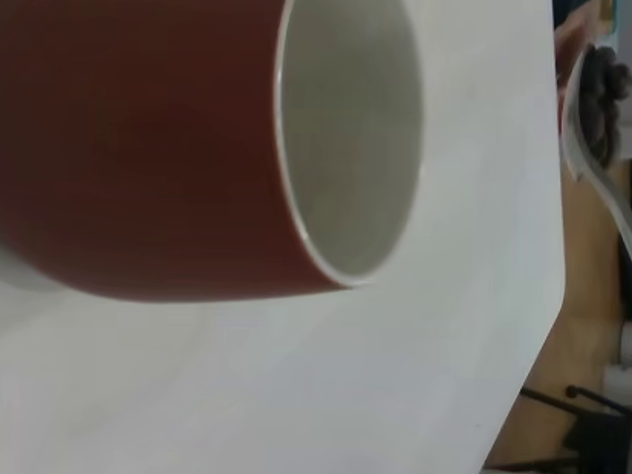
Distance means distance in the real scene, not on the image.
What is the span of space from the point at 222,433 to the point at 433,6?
0.930ft

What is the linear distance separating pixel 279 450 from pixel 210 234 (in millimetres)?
193

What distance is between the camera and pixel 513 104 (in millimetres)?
657

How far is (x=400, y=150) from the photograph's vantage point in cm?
24.7

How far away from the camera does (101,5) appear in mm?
200

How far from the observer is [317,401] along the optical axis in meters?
0.399

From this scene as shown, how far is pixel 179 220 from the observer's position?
7.80 inches

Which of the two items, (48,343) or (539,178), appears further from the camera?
(539,178)

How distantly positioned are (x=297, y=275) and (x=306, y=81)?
5.9cm

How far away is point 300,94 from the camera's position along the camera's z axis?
23.8 centimetres

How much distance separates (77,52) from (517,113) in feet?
1.664

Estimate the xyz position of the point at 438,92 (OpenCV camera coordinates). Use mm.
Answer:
(68, -81, 523)

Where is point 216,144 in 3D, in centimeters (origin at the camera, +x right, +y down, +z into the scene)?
(-1.9, -1.8, 18.7)

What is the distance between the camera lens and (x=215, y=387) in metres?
0.330

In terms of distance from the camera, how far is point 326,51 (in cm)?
23.4

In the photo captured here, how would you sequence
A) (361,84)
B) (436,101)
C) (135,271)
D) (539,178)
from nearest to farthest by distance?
(135,271) → (361,84) → (436,101) → (539,178)

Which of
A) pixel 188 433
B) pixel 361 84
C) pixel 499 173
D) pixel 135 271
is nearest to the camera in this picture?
pixel 135 271

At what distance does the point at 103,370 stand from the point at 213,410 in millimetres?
61

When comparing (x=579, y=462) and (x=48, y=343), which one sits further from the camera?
(x=579, y=462)

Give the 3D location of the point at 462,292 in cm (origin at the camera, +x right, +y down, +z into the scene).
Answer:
(9.0, 3.4, 57.1)

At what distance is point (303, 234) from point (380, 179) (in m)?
0.055

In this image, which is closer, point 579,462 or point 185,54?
point 185,54

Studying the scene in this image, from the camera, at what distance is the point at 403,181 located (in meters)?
0.245
